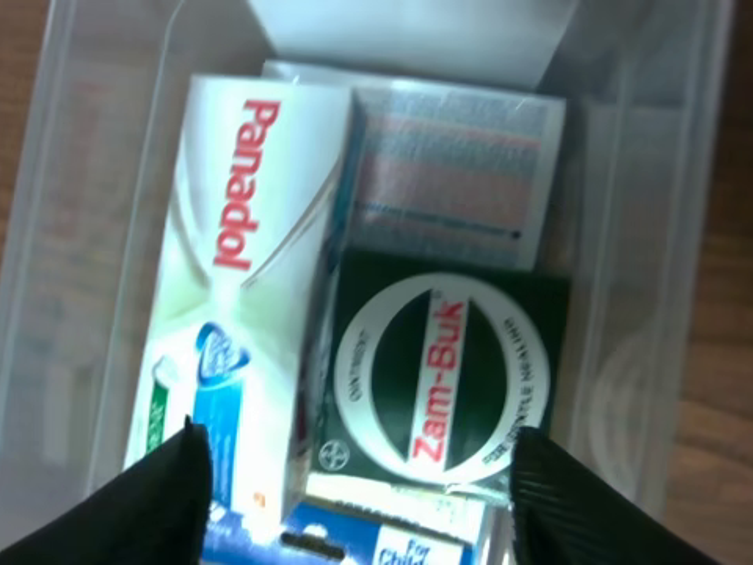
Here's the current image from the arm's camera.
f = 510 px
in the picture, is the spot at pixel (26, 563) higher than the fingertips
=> No.
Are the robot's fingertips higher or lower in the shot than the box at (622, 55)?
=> Lower.
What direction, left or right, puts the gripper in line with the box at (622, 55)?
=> Right.
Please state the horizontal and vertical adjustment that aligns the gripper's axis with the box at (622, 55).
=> 9.4 cm to the right / 6.9 cm up.
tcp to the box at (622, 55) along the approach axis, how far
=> 13.0 cm.
